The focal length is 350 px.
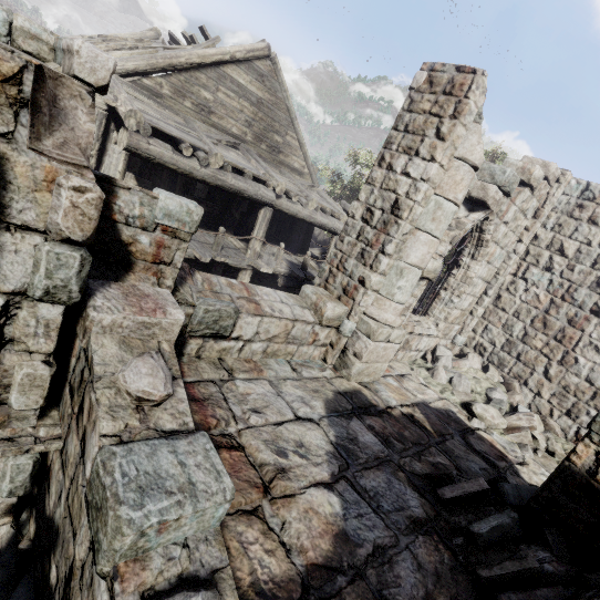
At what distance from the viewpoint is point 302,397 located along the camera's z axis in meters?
5.38

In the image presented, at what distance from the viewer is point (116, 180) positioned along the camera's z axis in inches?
134

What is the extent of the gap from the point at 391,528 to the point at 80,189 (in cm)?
421

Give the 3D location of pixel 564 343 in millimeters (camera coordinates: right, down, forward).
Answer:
(6692, 1119, 8558)

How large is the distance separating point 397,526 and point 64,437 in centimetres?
345

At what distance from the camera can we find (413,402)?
7021 mm

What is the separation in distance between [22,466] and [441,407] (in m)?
6.99

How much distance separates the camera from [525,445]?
23.7 ft

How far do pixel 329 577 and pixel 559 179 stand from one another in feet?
34.2

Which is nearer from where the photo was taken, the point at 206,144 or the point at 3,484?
the point at 3,484

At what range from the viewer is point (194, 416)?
159 inches

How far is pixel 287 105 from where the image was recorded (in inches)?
522

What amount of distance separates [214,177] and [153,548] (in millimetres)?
9525

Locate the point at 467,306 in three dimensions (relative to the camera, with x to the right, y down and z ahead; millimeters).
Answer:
(4785, 194, 9838)

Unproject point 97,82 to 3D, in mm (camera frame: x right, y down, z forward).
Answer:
(-1545, -1661, 2933)

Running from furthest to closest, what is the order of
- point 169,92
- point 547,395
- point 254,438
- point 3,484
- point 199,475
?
point 169,92, point 547,395, point 254,438, point 3,484, point 199,475

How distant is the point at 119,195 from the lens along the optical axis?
3454mm

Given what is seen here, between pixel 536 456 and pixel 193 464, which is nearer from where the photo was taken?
pixel 193 464

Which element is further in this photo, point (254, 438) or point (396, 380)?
point (396, 380)

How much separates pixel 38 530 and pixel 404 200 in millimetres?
6355

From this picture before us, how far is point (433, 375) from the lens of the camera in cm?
861

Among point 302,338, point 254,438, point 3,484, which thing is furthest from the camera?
point 302,338

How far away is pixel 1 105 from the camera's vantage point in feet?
7.09
